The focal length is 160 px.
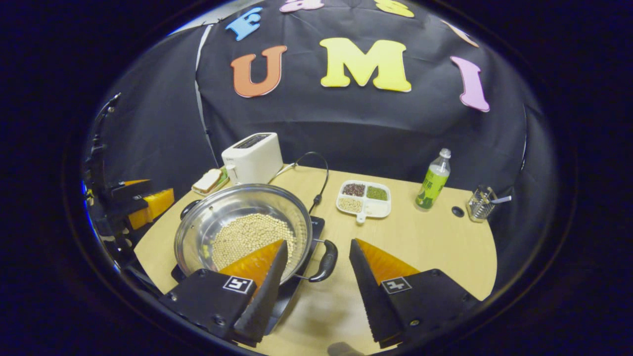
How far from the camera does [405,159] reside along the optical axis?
1.949 feet

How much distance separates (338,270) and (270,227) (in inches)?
6.65

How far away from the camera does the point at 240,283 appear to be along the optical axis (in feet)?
0.210

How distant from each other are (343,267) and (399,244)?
15.1 cm

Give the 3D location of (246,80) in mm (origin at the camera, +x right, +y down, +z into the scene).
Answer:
(-339, -547, 548)

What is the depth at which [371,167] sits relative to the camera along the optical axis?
25.99 inches

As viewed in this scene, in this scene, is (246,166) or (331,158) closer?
(246,166)

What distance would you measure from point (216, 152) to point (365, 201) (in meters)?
0.919

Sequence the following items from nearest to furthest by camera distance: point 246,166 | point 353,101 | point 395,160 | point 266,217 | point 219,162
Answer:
point 266,217
point 246,166
point 353,101
point 395,160
point 219,162

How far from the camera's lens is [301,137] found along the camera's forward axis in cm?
66.8

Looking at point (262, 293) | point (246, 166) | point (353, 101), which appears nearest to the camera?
point (262, 293)

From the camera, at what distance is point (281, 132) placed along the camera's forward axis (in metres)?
0.676

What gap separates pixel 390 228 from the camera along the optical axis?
36.7cm

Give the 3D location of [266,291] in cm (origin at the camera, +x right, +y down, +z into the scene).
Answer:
(-3.1, 7.4, 6.9)

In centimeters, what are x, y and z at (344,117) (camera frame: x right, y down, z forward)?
(10.4, -28.5, 57.2)

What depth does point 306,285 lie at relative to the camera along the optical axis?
24.4 cm

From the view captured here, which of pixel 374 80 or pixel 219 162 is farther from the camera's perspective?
pixel 219 162

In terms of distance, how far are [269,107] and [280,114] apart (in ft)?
0.215

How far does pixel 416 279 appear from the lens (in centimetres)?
6.4

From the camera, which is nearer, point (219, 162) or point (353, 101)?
point (353, 101)

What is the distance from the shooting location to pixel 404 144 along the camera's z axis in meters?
0.559

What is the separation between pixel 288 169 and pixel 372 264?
563mm

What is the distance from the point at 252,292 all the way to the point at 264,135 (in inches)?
23.53
